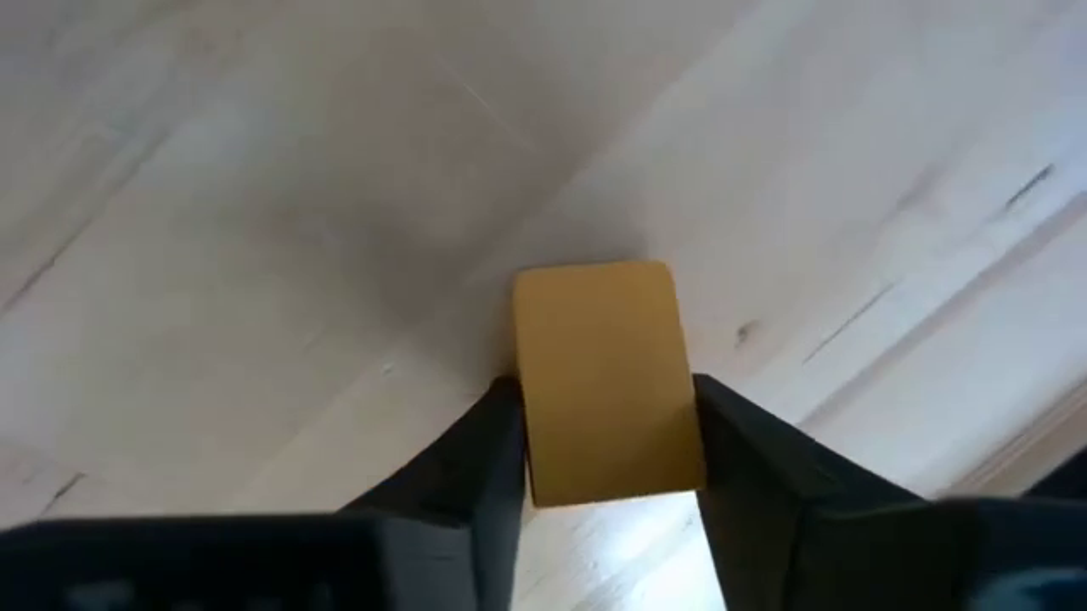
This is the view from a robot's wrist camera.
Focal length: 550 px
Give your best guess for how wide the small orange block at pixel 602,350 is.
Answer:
Approximately 29mm.
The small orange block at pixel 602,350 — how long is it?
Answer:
I'd say 40mm.
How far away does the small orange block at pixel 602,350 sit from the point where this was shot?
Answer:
Its depth is about 96mm.
